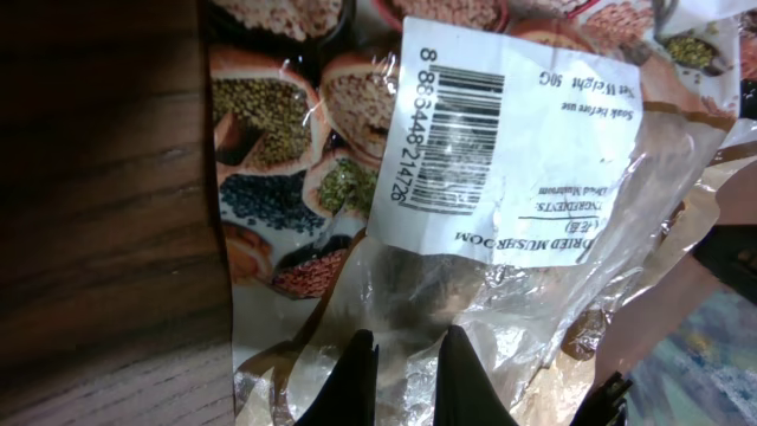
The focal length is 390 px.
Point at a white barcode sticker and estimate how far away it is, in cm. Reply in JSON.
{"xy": [516, 118], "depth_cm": 5.9}
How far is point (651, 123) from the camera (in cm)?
6.8
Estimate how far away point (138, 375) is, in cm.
7.2
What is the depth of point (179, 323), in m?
0.072
